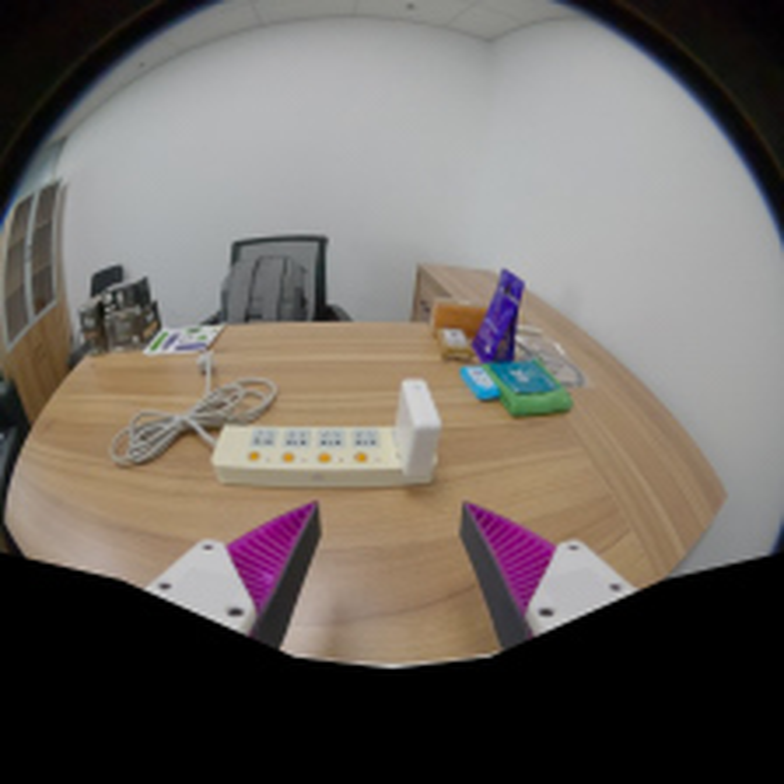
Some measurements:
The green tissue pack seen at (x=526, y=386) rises 31 millimeters from the table.
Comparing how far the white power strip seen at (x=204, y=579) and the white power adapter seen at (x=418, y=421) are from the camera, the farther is the white power adapter.
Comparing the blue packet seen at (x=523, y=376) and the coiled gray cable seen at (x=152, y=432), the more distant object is the blue packet.
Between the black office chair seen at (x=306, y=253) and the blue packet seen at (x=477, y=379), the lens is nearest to the blue packet.
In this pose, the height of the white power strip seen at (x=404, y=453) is 113 millimeters.
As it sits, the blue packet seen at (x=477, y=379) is 21 millimeters tall.
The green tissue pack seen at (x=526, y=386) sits 517 millimeters from the camera.
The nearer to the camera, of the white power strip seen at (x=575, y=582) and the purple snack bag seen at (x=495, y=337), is the white power strip.
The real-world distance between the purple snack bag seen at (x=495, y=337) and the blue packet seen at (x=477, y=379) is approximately 118 millimeters.
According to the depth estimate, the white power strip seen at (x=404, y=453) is 319 millimeters from the camera.
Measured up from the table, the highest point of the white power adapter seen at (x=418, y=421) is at 113 millimeters.
